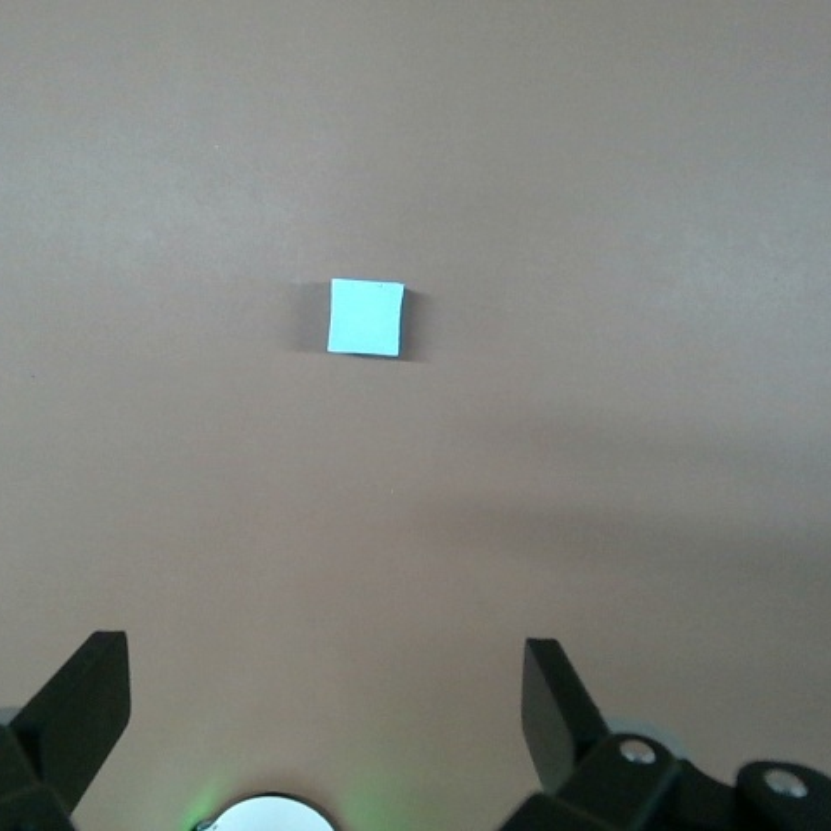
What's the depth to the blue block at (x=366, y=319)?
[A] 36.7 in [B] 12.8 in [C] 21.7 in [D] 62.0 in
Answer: [C] 21.7 in
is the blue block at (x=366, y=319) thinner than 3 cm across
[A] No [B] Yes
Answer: [A] No
